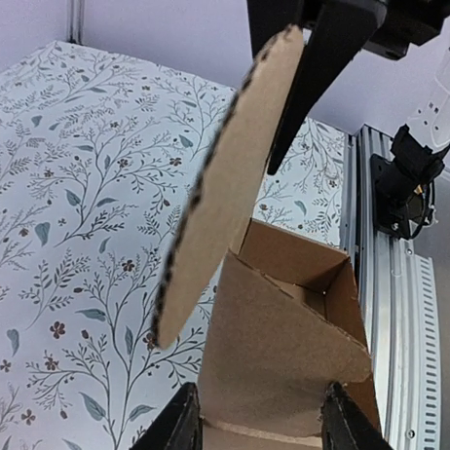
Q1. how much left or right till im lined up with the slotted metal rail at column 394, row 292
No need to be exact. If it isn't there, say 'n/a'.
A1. Should be 19 centimeters right.

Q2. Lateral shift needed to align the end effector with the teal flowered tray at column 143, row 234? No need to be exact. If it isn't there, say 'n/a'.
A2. n/a

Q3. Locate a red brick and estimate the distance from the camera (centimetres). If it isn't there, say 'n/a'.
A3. n/a

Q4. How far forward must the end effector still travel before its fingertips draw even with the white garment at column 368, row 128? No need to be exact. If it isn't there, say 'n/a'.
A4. n/a

